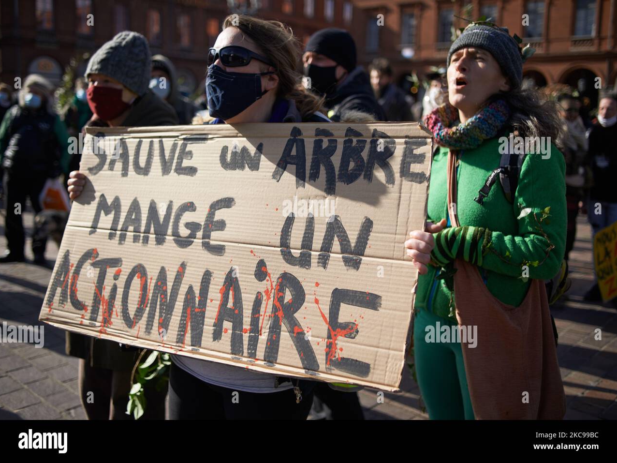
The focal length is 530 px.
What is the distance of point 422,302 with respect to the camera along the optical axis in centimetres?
210

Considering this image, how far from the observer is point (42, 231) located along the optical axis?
9.36 ft

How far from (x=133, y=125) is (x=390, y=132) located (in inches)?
55.1

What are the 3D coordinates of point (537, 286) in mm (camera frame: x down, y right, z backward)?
(205, 857, -1968)

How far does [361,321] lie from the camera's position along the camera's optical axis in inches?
62.5

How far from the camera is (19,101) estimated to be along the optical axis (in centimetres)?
687

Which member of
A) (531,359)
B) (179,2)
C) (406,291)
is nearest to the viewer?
(406,291)

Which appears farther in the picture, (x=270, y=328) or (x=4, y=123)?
(x=4, y=123)

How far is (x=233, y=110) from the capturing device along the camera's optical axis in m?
1.89

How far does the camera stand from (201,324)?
1.77m

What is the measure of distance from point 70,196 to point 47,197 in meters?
2.18

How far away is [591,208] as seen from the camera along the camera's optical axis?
6.04m

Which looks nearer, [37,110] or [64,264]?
[64,264]

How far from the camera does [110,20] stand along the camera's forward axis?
1286 inches

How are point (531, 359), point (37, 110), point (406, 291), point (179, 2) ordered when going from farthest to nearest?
point (179, 2) > point (37, 110) > point (531, 359) > point (406, 291)

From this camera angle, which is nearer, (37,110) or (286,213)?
(286,213)

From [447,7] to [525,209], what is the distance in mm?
35867

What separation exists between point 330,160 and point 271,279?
1.44 feet

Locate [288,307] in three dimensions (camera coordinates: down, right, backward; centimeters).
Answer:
(24, -6, -167)

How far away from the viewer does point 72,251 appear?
2.10 metres

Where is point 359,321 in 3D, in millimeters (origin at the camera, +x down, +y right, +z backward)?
(271, 154, -1590)

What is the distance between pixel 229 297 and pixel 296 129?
620 mm
